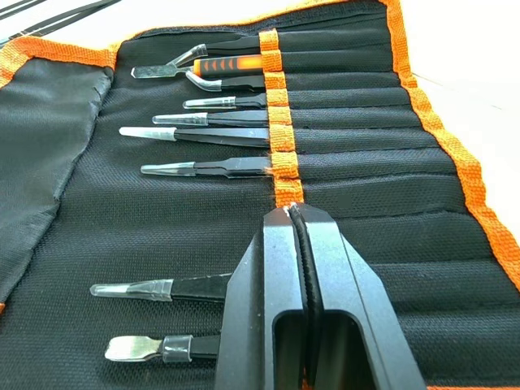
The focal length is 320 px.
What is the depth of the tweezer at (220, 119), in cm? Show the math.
Actual size ~ 5.6 cm
Edge pixels: (152, 119), (267, 119)
Size in the image = 267 - 152 = 115 px
Distance = focal length * actual size / size in the image = 320 * 5.6 / 115 = 15.6 cm
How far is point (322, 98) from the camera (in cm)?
15.9
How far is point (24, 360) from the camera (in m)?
0.09
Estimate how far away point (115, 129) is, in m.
0.15
